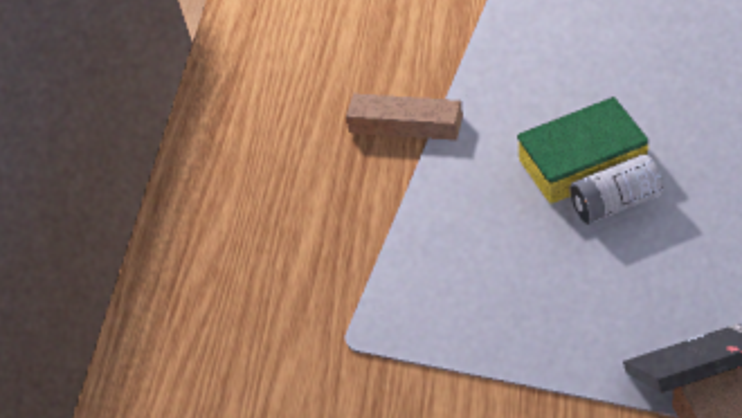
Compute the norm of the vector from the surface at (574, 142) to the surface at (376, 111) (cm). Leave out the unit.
16.7
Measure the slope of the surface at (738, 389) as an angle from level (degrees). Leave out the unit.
0
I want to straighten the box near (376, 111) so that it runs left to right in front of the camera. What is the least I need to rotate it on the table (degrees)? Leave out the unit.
13
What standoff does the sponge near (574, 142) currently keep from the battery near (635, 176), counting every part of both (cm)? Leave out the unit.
0.5
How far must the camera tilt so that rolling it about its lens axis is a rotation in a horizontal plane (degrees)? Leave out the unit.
43
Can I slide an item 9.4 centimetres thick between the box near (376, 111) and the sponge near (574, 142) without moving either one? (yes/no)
no
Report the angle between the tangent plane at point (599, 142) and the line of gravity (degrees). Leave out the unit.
90
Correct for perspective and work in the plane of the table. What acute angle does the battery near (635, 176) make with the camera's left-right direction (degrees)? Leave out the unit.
22
